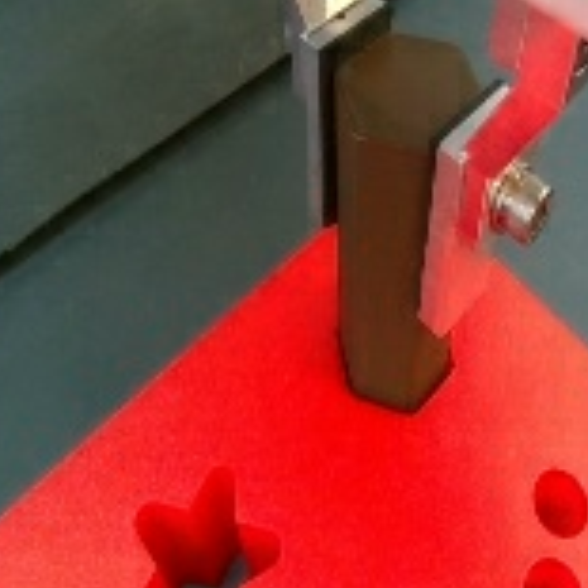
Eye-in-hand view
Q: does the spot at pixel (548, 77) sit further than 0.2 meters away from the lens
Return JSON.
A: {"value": false}
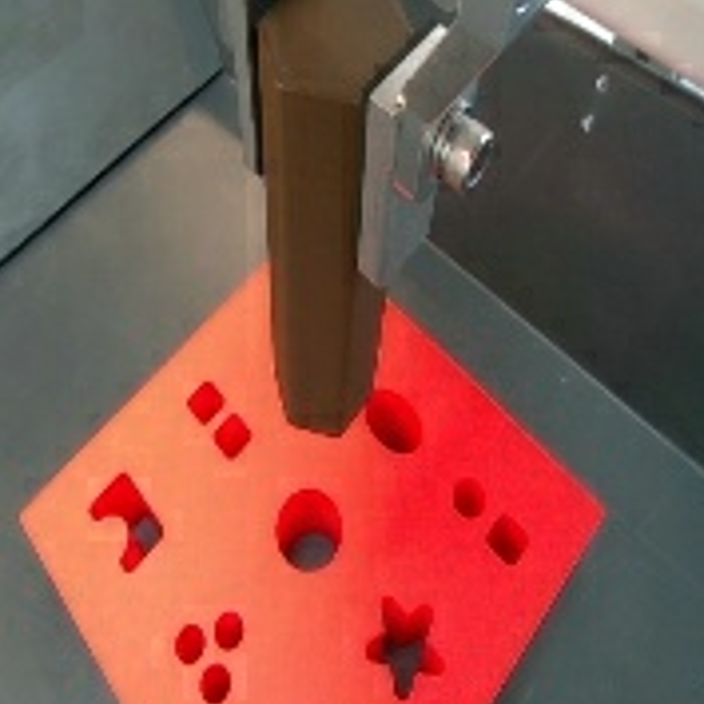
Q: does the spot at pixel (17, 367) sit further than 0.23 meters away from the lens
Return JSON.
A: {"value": true}
